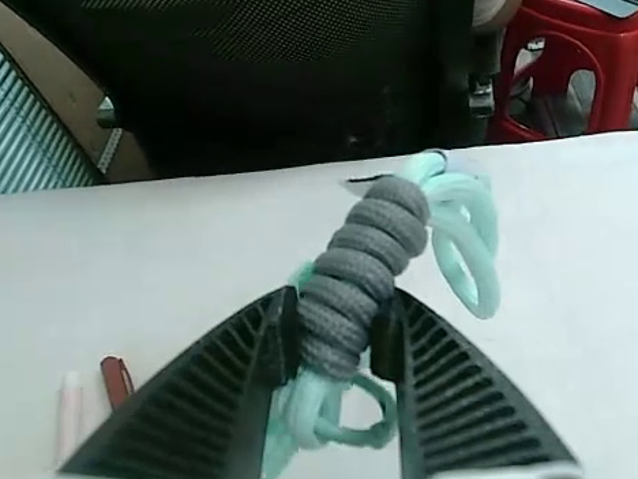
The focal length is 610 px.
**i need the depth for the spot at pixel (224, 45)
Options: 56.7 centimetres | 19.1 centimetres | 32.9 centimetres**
56.7 centimetres

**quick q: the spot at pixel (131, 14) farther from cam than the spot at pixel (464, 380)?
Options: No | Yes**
Yes

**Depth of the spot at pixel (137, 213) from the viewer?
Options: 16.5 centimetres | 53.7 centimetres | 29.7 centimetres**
53.7 centimetres

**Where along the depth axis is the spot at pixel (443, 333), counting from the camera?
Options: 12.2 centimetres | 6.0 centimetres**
12.2 centimetres

